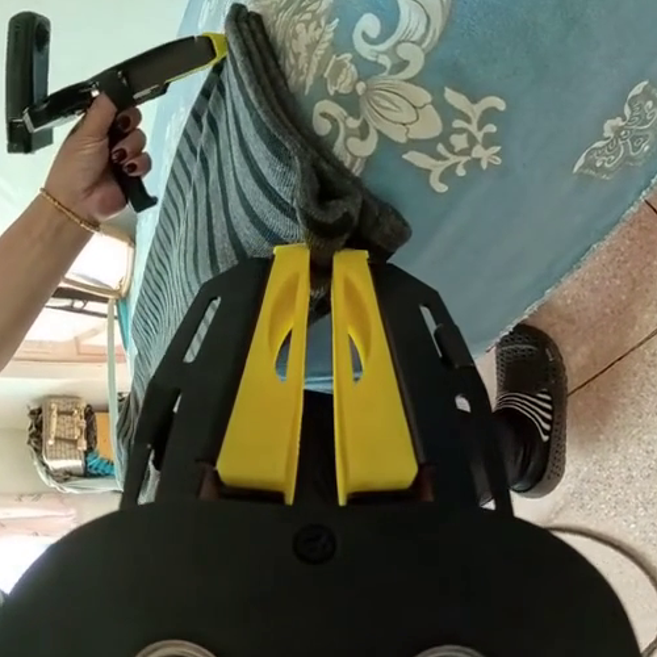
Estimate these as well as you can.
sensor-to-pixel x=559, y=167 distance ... 0.231 meters
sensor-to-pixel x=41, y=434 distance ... 2.351 meters
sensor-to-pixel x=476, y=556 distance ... 0.050 meters
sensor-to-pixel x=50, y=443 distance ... 2.266 meters
